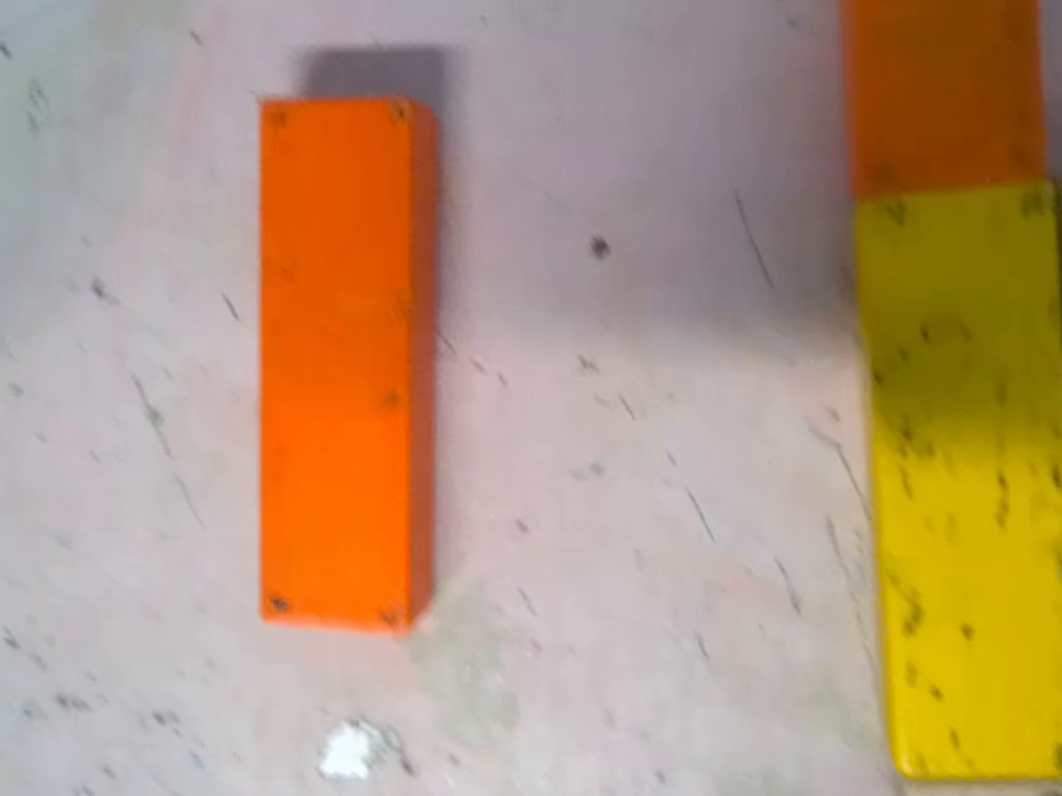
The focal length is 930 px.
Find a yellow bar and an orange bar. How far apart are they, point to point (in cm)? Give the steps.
Yellow bar: pixel (956, 250), depth: about 14.9 cm
Orange bar: pixel (349, 152), depth: about 16.4 cm
Offset in the image plane: about 10.2 cm
Depth offset = 16.4 - 14.9 = 1.5 cm
Total distance = sqrt(offset in the image plane^2 + depth offset^2) = sqrt(10.2^2 + 1.5^2) = 10.3 cm
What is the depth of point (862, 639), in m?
0.170
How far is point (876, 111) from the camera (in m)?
0.150
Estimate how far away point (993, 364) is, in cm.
14.9
